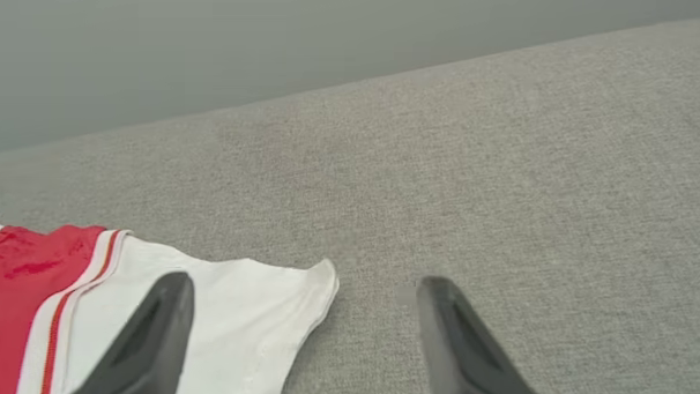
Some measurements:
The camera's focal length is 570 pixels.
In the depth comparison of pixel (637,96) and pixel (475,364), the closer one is pixel (475,364).
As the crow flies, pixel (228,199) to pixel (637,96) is 226 millimeters.
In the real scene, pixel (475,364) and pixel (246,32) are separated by 538 millimeters, point to point.
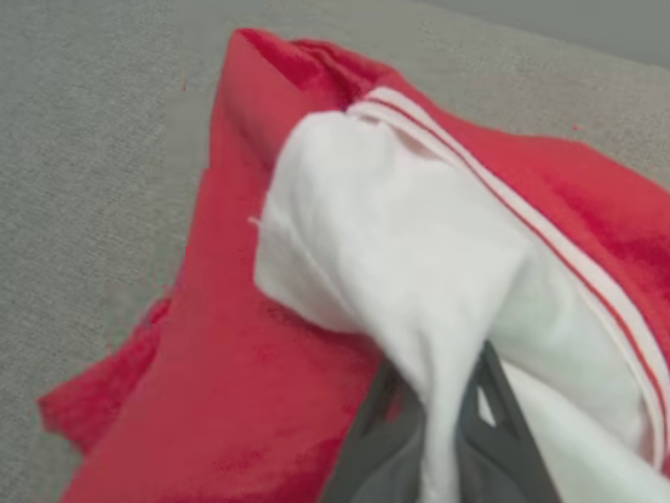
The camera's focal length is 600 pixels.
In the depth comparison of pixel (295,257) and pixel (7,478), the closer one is pixel (295,257).
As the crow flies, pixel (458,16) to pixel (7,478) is 347 millimeters.
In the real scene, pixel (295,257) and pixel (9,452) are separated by 153 millimeters, point to point.
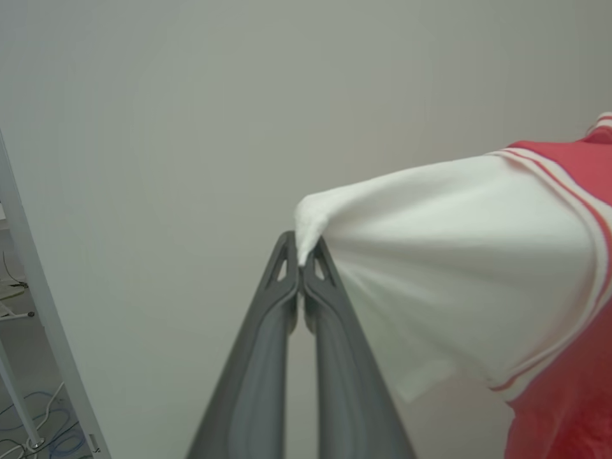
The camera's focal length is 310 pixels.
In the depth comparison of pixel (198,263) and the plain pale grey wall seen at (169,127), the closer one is the plain pale grey wall seen at (169,127).
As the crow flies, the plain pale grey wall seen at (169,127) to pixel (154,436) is 452 millimeters.
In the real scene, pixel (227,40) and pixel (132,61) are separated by 96 millimeters, point to point.
